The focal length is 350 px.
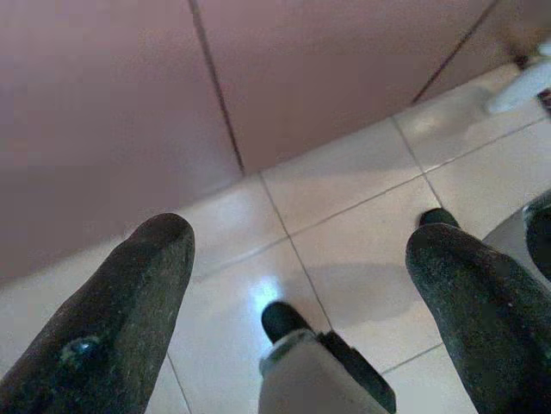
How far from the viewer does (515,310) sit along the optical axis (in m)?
0.063

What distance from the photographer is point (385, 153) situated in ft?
2.298

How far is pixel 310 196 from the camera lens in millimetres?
685

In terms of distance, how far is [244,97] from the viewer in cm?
37.9

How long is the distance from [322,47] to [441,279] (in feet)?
1.041

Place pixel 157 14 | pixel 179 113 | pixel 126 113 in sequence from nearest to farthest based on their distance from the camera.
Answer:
pixel 157 14, pixel 126 113, pixel 179 113

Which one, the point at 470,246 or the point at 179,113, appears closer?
the point at 470,246

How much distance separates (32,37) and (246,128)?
10.79 inches

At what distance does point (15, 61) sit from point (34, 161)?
0.132m

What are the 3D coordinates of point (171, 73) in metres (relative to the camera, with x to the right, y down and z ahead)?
(-0.088, -0.110, 0.289)

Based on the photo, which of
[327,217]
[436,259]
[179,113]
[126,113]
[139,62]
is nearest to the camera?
[436,259]

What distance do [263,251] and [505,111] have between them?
0.575 metres

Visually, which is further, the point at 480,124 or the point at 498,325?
the point at 480,124

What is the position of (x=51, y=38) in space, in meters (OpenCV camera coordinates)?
(-0.135, -0.100, 0.208)

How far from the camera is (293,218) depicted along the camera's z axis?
678 mm

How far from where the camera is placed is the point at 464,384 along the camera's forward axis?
0.256ft

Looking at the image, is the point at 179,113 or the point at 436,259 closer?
the point at 436,259

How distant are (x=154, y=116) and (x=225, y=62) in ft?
0.287

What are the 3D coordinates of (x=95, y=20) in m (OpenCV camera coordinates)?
(-0.110, -0.112, 0.209)

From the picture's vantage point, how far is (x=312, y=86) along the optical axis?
0.422 meters

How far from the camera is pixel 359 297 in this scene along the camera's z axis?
654 mm

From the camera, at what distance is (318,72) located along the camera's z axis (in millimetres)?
393

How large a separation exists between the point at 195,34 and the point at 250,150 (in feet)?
0.938
